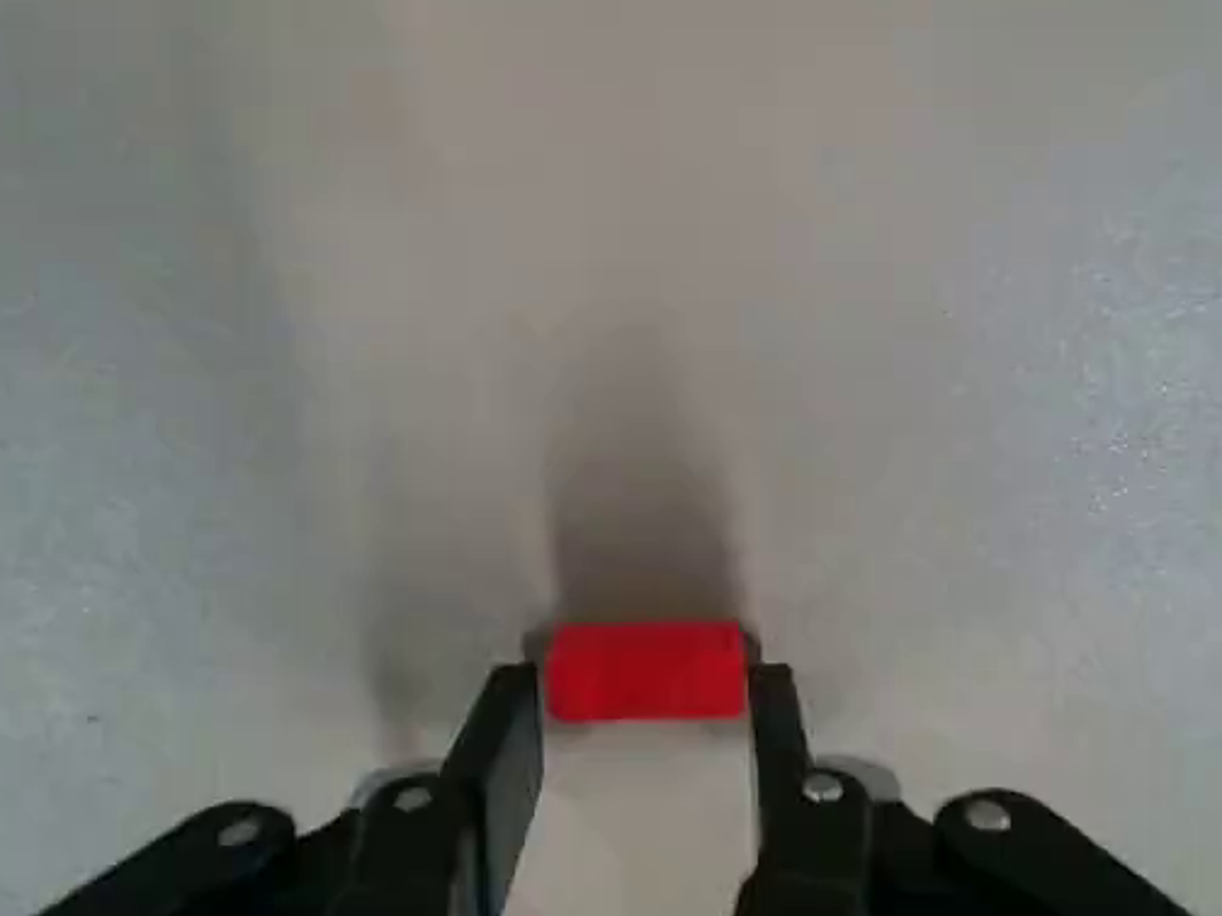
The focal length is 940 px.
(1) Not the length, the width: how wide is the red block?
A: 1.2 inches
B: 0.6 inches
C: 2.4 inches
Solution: B: 0.6 inches
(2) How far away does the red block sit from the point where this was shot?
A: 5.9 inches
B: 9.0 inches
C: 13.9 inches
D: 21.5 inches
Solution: A: 5.9 inches
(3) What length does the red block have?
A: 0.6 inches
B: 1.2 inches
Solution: B: 1.2 inches
